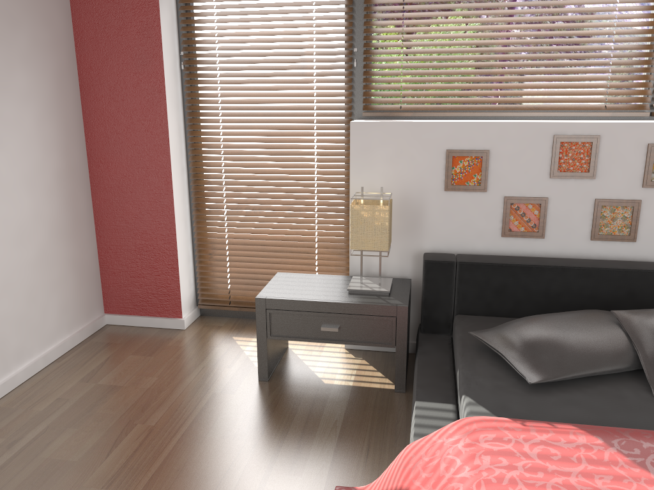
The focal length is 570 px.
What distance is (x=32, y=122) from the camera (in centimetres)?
273

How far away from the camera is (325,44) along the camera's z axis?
2.98m

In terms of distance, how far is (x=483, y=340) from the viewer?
2277 millimetres

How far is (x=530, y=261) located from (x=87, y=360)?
227 cm

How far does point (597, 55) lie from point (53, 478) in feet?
9.79

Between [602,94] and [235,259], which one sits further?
[235,259]

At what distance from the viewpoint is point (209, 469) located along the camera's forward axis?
2070 millimetres

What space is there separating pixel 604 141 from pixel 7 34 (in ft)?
9.01

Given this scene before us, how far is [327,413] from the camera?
244 centimetres

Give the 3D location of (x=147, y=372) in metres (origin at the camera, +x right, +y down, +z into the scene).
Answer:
(-0.89, 0.63, 2.80)

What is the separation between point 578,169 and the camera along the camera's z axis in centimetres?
264

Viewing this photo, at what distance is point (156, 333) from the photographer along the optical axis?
3271 mm

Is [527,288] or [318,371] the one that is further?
[318,371]

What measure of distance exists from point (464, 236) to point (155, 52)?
1855 millimetres

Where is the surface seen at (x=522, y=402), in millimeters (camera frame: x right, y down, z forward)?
(663, 535, 1917)

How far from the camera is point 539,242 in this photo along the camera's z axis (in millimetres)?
2754

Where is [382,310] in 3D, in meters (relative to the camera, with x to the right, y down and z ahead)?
(0.25, 0.29, 2.51)

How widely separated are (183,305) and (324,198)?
104cm

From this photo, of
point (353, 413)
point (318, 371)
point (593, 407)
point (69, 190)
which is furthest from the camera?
point (69, 190)

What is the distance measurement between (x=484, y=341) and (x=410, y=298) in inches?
22.5

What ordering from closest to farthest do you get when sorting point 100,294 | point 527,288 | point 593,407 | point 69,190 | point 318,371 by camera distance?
1. point 593,407
2. point 527,288
3. point 318,371
4. point 69,190
5. point 100,294

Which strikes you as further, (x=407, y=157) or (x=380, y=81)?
(x=380, y=81)

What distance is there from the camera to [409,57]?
2.92m
